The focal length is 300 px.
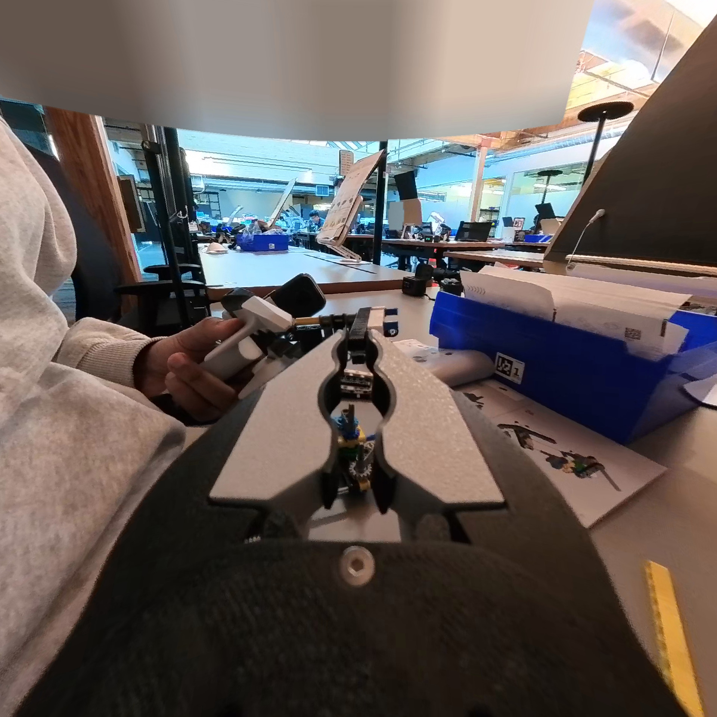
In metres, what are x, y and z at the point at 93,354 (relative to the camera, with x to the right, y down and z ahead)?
(-0.232, -0.003, 0.263)

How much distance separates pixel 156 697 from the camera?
0.04 meters

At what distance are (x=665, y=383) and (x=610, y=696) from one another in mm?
318

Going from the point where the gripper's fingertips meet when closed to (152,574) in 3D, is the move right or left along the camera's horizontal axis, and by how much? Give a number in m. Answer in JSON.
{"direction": "left", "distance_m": 0.036}

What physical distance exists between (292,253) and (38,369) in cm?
191.0

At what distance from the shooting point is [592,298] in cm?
28.3

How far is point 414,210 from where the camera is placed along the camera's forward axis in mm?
2824

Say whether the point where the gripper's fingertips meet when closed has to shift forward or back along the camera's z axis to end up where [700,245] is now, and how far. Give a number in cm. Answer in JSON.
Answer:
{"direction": "forward", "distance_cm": 19.9}

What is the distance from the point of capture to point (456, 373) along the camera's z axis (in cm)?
37.3

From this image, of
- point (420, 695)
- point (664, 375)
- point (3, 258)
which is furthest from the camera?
point (664, 375)

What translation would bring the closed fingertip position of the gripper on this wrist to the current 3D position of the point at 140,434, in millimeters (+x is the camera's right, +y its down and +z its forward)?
(-125, 58, 20)

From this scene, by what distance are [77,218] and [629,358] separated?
4.768 feet

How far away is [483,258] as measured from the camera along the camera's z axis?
2111 mm

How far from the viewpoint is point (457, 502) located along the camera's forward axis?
2.50 inches

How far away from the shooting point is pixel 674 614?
0.511 ft

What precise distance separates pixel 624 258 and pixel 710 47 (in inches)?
12.87

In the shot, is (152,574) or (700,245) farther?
(700,245)

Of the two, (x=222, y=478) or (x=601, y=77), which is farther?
(x=601, y=77)

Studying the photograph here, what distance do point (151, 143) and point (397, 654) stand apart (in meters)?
1.01

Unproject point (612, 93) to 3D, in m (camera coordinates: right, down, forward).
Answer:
(3.657, -3.807, 4.329)

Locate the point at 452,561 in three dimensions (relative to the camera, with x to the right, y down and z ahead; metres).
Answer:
(0.016, 0.034, 0.051)

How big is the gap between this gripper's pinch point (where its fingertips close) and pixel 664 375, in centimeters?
26.9

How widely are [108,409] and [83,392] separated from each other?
2.7 centimetres

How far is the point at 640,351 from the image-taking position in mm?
262

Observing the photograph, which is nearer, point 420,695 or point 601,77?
point 420,695

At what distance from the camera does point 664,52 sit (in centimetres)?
305.7

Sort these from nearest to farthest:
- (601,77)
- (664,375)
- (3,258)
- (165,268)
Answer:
1. (3,258)
2. (664,375)
3. (165,268)
4. (601,77)
